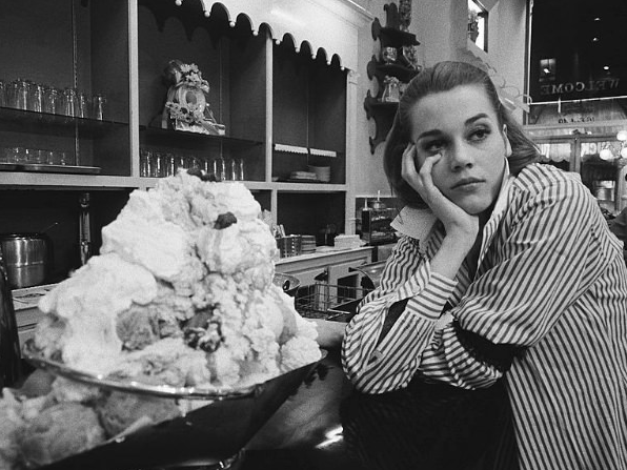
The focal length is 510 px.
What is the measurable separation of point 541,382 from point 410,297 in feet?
0.99

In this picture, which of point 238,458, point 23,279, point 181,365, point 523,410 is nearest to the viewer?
point 181,365

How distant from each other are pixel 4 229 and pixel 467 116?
214cm

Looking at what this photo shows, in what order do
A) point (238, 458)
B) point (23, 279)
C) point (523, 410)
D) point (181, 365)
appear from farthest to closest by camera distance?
point (23, 279) > point (523, 410) > point (238, 458) > point (181, 365)

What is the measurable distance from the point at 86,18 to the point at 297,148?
5.15 feet

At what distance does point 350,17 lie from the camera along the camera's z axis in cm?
384

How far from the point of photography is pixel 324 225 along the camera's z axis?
415 cm

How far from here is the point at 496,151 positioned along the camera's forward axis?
111 centimetres

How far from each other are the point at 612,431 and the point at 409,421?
0.44 meters

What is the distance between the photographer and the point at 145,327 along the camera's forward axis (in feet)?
1.94

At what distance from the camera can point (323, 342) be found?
119 centimetres

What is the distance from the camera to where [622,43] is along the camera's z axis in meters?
7.74

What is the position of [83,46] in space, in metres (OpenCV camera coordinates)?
(-1.14, -0.94, 2.58)

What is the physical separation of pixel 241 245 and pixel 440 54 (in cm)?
596

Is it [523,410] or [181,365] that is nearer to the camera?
[181,365]

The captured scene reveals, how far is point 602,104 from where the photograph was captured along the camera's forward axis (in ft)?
26.7

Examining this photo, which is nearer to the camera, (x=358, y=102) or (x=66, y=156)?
(x=66, y=156)

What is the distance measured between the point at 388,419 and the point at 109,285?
0.52 metres

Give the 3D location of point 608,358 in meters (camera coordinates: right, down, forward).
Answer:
(0.60, 0.25, 0.99)

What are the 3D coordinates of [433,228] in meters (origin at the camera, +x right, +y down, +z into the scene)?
(0.31, -0.02, 1.29)

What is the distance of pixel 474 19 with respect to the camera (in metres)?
6.44

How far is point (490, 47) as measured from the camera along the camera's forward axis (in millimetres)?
6838

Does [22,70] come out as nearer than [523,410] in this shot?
No
